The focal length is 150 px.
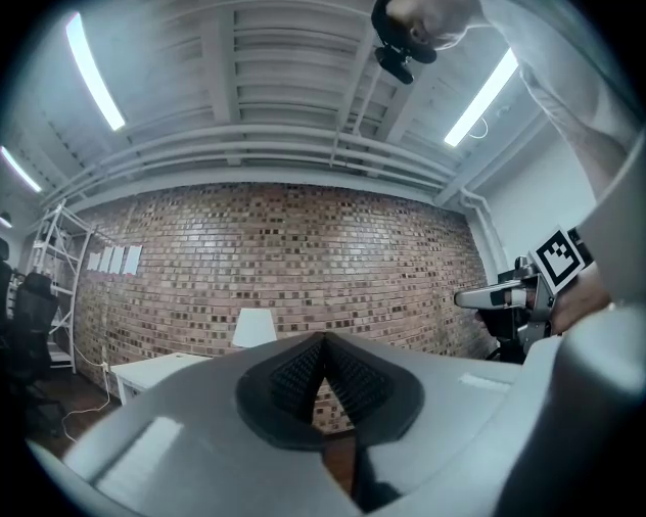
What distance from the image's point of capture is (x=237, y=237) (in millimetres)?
1220

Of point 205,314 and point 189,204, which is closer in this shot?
point 205,314

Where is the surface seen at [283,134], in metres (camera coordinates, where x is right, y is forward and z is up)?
(-0.442, 1.421, 1.399)

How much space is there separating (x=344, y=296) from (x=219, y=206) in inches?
56.54

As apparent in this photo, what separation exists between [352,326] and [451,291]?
1329 mm

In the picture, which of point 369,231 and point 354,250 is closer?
point 354,250

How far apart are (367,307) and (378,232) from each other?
771mm

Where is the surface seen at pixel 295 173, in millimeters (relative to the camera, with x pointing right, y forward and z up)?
(-309, 1605, 974)

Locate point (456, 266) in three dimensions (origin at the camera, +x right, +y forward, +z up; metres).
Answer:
(1.748, 1.651, -0.106)

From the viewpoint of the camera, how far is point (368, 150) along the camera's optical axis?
1.587 metres

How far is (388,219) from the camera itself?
5.365 feet

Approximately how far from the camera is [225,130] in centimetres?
98.7

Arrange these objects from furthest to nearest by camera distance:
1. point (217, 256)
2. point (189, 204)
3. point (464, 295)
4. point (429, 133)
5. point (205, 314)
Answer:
point (429, 133)
point (189, 204)
point (217, 256)
point (205, 314)
point (464, 295)

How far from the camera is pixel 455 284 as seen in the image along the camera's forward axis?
1542 millimetres

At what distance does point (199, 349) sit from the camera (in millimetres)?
863

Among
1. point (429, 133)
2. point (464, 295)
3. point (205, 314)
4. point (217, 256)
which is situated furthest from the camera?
point (429, 133)

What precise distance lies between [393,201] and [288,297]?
1640mm

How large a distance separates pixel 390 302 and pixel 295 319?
2.747 feet

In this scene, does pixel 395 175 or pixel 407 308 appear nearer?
pixel 407 308

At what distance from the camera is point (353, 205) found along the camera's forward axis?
1.592 metres

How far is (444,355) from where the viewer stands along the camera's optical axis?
1.207 m

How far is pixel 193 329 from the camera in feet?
2.962

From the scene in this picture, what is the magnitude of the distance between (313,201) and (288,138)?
840 millimetres
